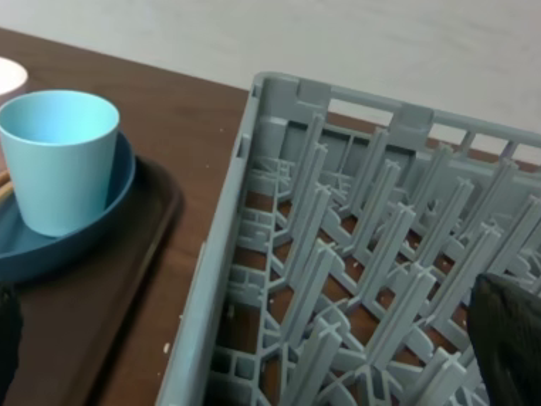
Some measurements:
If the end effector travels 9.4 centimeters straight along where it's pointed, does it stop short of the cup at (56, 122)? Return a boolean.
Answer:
True
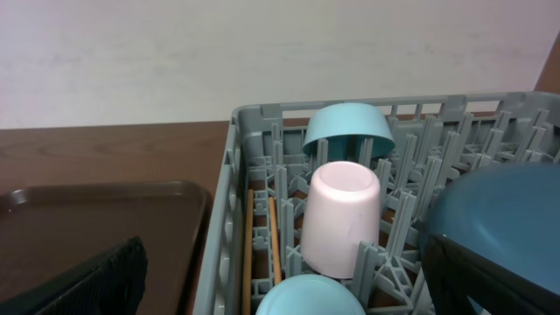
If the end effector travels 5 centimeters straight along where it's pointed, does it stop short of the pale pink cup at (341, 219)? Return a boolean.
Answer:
True
